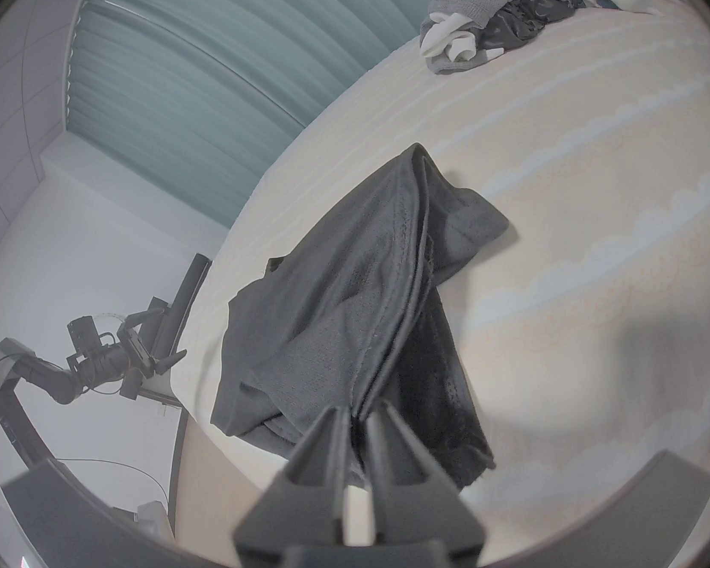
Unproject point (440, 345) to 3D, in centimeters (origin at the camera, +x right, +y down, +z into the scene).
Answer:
(4.0, 2.8, 9.7)

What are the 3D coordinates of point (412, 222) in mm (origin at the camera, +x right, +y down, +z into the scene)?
(30, -32, 111)

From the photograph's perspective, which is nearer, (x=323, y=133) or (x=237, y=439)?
(x=237, y=439)

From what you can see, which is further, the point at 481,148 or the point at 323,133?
the point at 323,133

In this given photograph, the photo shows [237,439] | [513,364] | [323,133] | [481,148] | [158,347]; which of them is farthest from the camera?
[158,347]

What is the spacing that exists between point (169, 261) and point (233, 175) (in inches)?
45.46

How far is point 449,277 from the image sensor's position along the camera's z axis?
0.111 meters

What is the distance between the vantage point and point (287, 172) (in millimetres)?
663

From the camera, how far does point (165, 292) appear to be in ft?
6.086

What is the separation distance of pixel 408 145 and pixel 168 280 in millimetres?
2630

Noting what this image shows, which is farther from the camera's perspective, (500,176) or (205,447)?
(205,447)

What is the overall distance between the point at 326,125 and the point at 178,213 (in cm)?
229.4

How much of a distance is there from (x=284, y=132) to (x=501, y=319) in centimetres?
189.0

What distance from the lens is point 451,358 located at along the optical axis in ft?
0.307

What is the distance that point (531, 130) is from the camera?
0.363 feet

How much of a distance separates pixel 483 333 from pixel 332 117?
834 mm

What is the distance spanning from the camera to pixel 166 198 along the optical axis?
1891 millimetres

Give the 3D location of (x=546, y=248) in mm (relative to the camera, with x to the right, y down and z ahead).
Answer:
(90, -17, 84)

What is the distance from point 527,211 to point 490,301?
0.055 meters

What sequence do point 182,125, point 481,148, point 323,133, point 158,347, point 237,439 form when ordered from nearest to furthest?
point 481,148 < point 237,439 < point 323,133 < point 182,125 < point 158,347

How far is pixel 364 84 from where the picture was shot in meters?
0.629

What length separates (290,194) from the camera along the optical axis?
46.2 cm

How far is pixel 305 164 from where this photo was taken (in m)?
0.518
